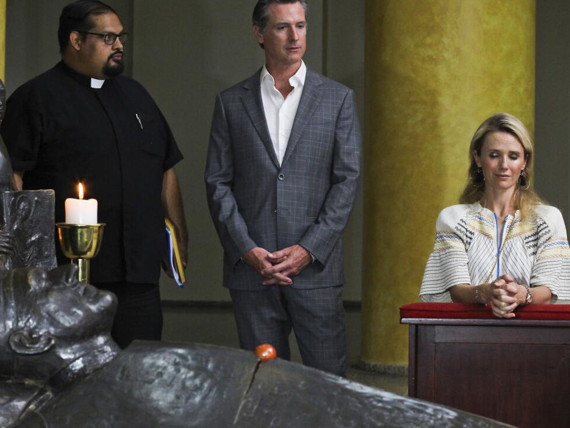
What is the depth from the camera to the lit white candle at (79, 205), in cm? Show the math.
Edge pixels: (80, 181), (80, 225)
Physical size across the view: about 10.1 cm
Apparent size = 225 - 181 = 44 px
Focal length: about 1790 px
Depth = focal length * physical size / apparent size = 1790 * 10.1 / 44 = 410.9 cm
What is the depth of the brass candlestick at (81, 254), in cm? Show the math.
Edge pixels: (85, 224), (85, 283)
Physical size across the view: about 13.5 cm
Apparent size = 283 - 224 = 59 px
Depth = focal length * physical size / apparent size = 1790 * 13.5 / 59 = 409.6 cm
